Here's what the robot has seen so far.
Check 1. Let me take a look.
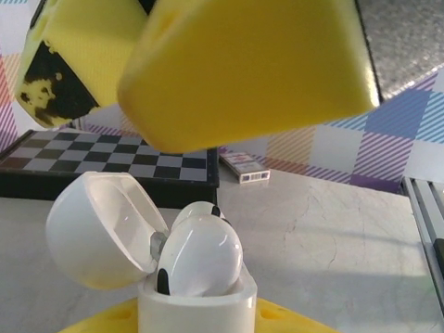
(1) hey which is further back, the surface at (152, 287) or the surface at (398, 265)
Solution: the surface at (398, 265)
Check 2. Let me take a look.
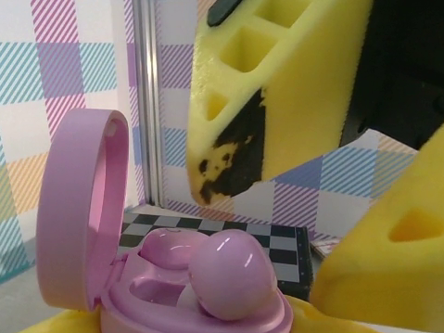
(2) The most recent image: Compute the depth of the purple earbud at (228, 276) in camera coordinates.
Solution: Depth: 2.8 inches.
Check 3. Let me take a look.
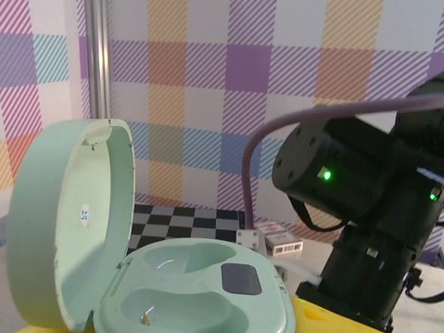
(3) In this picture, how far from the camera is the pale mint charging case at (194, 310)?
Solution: Depth: 2.8 inches.
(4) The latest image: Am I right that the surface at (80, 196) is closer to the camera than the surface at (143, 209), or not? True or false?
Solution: true
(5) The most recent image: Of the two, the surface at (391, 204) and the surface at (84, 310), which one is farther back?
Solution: The surface at (391, 204).
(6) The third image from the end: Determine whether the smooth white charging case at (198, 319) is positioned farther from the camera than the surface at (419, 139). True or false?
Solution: false
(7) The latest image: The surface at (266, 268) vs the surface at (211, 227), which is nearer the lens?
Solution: Pretty sure it's the surface at (266, 268).
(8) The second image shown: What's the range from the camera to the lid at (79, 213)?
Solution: Approximately 2.7 inches.
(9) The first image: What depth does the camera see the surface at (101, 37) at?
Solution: 4.7 inches or so.
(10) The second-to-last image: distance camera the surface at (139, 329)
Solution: Close to 2.8 inches.
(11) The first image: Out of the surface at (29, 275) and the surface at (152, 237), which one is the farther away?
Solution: The surface at (29, 275) is deeper.
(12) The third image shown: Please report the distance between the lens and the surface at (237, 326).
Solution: Roughly 2.6 inches from the viewpoint.
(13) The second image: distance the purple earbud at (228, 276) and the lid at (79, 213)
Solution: I'd say 1.3 inches.
